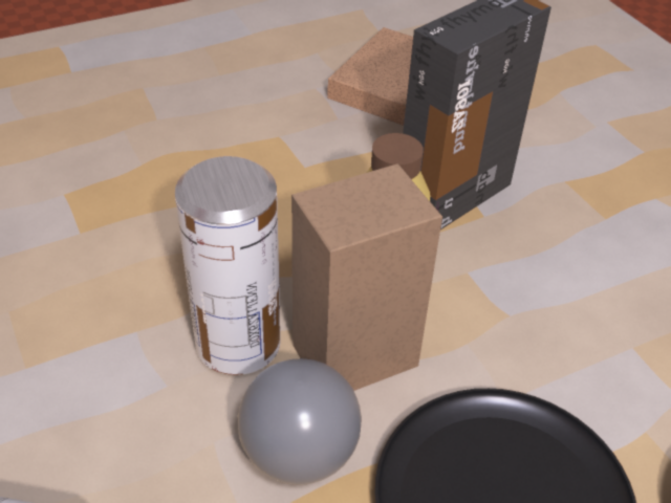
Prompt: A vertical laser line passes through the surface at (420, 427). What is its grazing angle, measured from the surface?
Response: 66°

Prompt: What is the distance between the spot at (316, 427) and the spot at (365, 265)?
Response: 9 centimetres

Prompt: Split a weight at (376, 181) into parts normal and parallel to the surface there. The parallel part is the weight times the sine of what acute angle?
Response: 0°

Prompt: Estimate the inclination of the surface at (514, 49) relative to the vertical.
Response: 0°

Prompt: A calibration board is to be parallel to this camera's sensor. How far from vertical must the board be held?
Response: 45°

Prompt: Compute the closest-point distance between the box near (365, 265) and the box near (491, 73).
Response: 8 centimetres

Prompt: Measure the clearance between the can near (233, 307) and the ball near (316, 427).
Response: 3 centimetres

